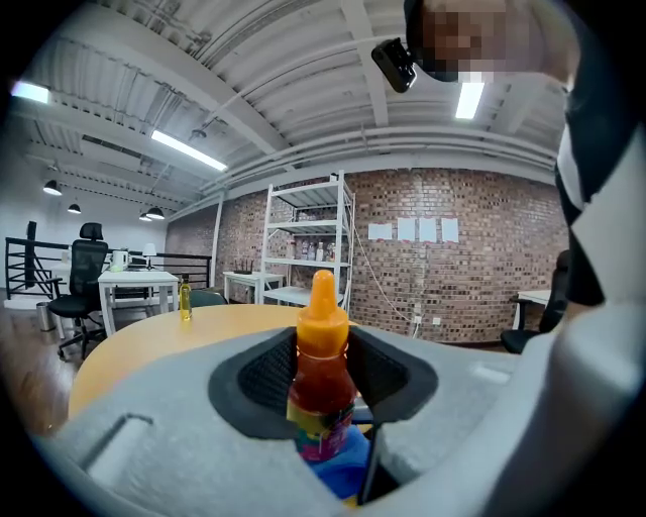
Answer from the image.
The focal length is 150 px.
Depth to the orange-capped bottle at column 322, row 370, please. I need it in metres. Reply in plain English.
Depth: 0.08 m.
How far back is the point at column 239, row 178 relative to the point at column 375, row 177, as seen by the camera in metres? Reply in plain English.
By about 0.67 m.
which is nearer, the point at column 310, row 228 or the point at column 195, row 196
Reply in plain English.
Looks like the point at column 310, row 228.
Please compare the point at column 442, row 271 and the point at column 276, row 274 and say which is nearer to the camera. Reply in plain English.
Pretty sure it's the point at column 442, row 271.
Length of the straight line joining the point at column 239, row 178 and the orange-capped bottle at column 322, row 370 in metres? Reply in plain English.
Close to 3.42 m.
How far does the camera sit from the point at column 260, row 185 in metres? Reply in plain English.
It's about 2.82 m away.
